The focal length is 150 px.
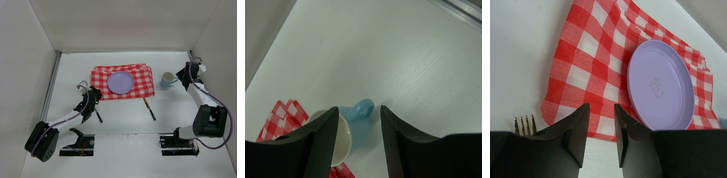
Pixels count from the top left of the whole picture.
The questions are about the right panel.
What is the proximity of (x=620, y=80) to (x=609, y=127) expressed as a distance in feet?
0.278

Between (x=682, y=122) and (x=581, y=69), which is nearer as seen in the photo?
(x=581, y=69)

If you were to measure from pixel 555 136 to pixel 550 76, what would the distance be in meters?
0.128

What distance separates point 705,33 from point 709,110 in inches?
11.87

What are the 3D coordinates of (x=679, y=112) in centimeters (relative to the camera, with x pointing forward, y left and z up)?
(32.8, -16.0, -4.9)

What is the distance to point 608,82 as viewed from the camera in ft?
0.779

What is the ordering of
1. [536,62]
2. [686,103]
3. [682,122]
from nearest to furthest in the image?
[536,62]
[682,122]
[686,103]

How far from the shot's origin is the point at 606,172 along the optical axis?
222mm

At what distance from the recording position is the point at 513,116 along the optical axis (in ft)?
0.570

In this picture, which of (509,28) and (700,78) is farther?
(700,78)

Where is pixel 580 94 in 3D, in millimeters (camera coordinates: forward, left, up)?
(199, 40, -4)

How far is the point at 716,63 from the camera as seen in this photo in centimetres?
52.5

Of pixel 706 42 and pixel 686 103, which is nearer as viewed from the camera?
pixel 686 103

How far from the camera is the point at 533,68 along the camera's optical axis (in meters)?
0.196

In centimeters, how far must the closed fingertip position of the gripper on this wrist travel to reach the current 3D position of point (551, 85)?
7.5

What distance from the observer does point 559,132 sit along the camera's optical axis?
7.7cm

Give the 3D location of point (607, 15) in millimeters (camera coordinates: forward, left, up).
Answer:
(237, 4, 125)

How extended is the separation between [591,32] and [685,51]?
0.307m

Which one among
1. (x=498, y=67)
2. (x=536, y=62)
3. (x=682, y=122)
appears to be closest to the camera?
(x=498, y=67)

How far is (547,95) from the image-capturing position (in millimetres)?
177

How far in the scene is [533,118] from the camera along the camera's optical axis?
7.26 inches

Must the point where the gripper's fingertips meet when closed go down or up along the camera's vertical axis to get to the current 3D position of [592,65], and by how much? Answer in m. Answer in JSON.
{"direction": "up", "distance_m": 0.055}

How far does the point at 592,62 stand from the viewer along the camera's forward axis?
217 millimetres

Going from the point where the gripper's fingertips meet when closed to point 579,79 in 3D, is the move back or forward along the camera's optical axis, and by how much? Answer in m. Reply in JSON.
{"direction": "forward", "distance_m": 0.050}

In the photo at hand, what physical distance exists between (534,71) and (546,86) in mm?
26

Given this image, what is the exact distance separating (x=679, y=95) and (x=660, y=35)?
0.153 metres

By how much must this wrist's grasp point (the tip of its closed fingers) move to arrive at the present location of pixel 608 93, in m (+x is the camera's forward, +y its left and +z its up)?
(0.085, -0.004, 0.013)
